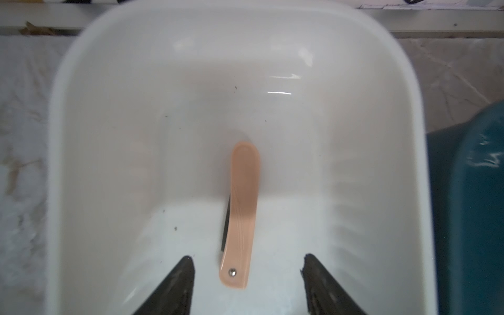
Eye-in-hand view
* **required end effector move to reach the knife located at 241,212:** Left by 5 millimetres, up by 3 millimetres, forward by 35 millimetres.
